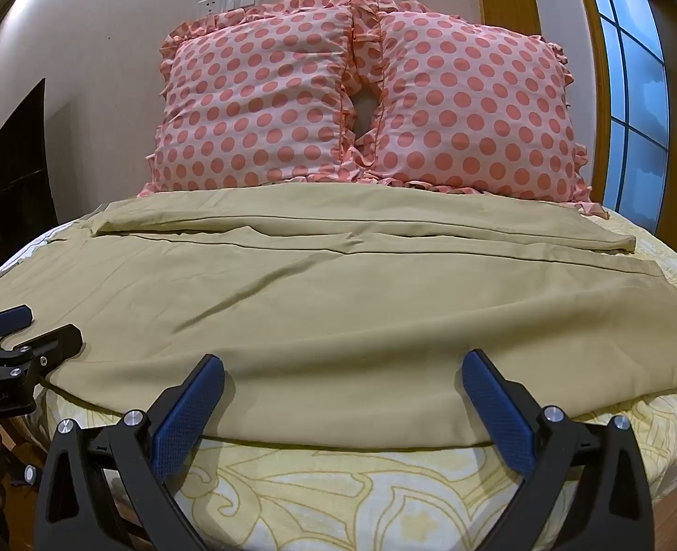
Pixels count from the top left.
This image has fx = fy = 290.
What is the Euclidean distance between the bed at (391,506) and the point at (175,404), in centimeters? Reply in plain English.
From the bed at (391,506) to the point at (175,404) it is 7.6 cm.

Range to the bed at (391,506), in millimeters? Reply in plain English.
From the viewpoint of this photo, the bed at (391,506) is 67 mm away.

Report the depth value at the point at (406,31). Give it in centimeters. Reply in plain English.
The z-distance from the camera to the point at (406,31) is 37.2 cm.

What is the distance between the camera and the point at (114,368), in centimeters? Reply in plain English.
Relative to the camera, the point at (114,368) sits at a depth of 10.1 cm.

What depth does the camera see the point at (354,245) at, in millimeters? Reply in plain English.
The point at (354,245) appears at a camera distance of 225 mm.

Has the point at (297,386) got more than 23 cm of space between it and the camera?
No

